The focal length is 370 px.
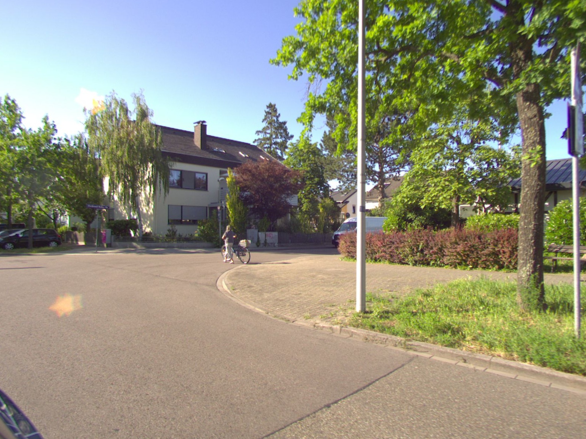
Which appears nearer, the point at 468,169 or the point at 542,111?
the point at 542,111

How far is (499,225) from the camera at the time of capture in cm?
1335

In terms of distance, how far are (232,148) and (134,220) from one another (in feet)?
42.0

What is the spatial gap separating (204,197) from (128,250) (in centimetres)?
818

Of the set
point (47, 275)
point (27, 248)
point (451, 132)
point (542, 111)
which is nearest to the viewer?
point (542, 111)

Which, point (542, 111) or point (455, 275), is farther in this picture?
point (455, 275)

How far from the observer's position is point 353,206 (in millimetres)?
74877

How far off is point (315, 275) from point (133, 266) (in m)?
7.91

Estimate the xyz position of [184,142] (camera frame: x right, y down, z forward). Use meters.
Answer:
(-9.89, -6.84, 33.97)

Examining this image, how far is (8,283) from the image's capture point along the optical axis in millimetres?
10283

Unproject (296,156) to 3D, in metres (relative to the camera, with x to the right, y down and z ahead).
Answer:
(0.46, -7.94, 48.47)

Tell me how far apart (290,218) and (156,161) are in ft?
37.8

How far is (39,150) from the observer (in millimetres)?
23226

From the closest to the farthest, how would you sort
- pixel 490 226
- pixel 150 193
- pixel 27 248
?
pixel 490 226 → pixel 150 193 → pixel 27 248

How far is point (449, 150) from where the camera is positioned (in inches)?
652

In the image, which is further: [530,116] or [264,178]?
[264,178]

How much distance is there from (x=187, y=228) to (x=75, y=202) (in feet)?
35.6

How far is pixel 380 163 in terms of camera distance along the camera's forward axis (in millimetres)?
37710

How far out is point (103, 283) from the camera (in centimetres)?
1047

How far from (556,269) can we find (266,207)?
19490 millimetres

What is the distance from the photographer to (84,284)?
10.3 metres

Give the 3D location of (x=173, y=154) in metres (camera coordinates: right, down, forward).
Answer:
(-9.42, -4.98, 29.44)

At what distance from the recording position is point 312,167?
1909 inches
